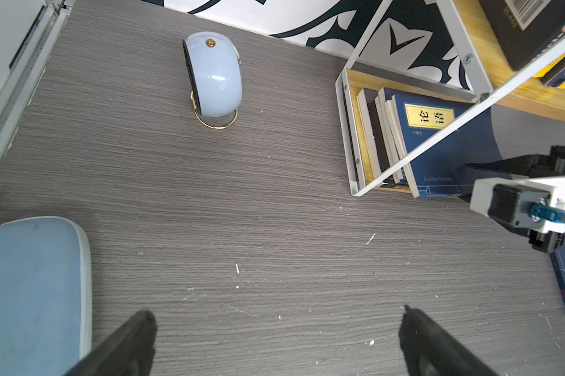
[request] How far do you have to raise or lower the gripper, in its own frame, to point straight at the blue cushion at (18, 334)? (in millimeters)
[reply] It's 89 millimeters down in the gripper's frame.
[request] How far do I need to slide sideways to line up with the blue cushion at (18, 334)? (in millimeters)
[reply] Looks like 185 millimeters left.
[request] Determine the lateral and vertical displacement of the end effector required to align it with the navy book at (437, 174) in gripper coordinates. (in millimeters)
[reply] Shift 202 millimeters right and 50 millimeters down.
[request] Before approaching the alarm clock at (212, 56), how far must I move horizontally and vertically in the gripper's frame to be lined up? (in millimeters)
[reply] Shift 64 millimeters left and 75 millimeters up.
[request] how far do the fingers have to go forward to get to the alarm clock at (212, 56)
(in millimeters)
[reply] 235 millimeters ahead.
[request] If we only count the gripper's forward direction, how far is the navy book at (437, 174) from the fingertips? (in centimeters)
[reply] About 22.4 centimeters along the axis.
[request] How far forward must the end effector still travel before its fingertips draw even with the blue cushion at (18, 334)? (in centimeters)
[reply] Looks like 6.0 centimeters.
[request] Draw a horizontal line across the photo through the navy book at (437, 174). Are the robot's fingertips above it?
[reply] No.
